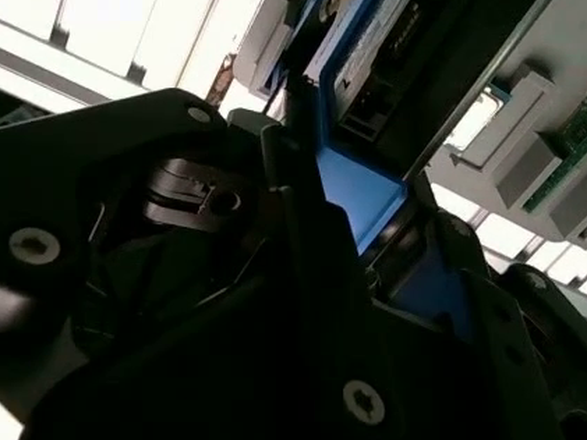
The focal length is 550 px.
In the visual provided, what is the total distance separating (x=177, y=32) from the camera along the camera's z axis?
0.255 meters

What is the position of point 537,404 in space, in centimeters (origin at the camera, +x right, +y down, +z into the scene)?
(3.5, 2.6, 8.0)

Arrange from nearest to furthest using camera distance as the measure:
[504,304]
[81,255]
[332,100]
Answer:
[81,255], [504,304], [332,100]

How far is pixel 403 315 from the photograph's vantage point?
0.309ft

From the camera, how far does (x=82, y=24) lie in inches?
10.03

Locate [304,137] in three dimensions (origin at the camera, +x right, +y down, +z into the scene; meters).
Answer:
(0.003, -0.019, 0.122)

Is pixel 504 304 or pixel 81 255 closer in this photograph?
pixel 81 255

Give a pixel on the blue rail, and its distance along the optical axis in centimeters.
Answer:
[360, 199], 12.3 centimeters

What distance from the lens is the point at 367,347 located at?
74 mm

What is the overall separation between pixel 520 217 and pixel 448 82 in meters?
0.205

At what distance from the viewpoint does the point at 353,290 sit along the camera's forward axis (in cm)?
8.3

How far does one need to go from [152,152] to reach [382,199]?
53 millimetres

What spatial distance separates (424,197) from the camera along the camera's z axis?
0.132 meters

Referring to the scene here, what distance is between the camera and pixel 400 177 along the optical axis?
12.4 cm

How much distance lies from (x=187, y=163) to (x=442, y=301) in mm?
54

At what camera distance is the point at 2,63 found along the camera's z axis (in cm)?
26.8

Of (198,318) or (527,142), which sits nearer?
(198,318)

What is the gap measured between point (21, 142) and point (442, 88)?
82 mm
